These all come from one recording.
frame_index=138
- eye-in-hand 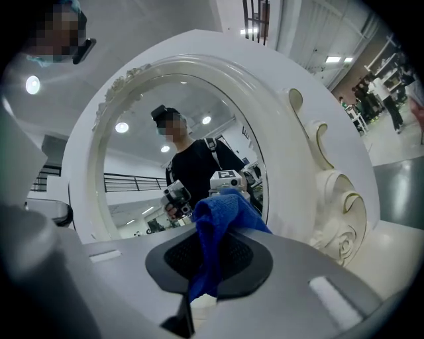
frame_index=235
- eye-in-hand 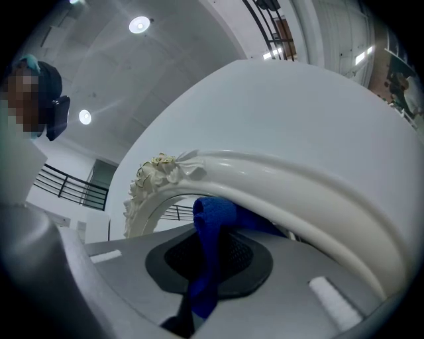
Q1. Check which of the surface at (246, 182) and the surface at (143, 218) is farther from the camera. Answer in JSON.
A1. {"answer": "surface at (143, 218)"}

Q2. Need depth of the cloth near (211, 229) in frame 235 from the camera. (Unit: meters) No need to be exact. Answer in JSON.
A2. {"answer_m": 0.08}

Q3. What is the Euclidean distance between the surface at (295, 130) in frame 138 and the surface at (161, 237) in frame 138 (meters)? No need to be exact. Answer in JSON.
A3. {"answer_m": 0.17}

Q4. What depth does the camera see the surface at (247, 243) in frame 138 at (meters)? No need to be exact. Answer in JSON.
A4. {"answer_m": 0.06}

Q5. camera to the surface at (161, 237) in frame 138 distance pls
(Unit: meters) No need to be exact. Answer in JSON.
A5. {"answer_m": 0.06}

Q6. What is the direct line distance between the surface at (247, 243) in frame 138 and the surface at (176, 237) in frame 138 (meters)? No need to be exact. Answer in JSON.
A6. {"answer_m": 0.05}

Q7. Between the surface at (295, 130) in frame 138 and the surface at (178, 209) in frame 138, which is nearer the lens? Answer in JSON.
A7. {"answer": "surface at (295, 130) in frame 138"}

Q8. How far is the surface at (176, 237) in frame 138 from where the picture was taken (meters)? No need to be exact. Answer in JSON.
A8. {"answer_m": 0.07}

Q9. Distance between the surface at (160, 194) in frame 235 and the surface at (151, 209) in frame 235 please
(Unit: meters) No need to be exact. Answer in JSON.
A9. {"answer_m": 0.07}

